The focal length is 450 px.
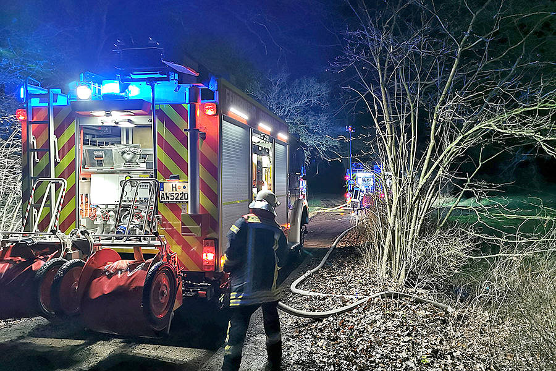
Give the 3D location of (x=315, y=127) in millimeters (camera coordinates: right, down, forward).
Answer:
(2035, -3178, 24531)

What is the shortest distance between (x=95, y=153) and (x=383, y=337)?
4396mm

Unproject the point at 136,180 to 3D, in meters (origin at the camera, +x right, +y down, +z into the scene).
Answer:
(-1.66, -0.06, 5.30)

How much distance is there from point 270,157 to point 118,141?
3269mm

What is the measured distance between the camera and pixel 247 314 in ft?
13.6

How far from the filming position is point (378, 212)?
22.8 feet

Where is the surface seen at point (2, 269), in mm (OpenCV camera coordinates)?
(-2915, 891, 4762)

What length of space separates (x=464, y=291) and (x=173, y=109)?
176 inches

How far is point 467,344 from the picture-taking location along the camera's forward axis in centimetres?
431

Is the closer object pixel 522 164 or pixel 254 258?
pixel 254 258

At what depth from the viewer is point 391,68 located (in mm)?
9102

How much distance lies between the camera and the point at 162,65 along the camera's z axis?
5.49 m

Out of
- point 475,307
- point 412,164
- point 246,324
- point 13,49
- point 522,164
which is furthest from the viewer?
point 522,164

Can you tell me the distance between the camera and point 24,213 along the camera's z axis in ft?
18.4

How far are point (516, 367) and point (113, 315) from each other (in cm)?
378

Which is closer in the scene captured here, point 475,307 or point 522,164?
point 475,307

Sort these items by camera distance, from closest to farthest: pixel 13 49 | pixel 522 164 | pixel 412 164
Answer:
pixel 412 164
pixel 13 49
pixel 522 164

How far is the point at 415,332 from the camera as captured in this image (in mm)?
4652

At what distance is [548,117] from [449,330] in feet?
9.71

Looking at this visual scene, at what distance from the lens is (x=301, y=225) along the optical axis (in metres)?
10.7

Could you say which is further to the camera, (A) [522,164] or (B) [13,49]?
(A) [522,164]

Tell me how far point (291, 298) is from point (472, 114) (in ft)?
10.9

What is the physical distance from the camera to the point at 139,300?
448cm
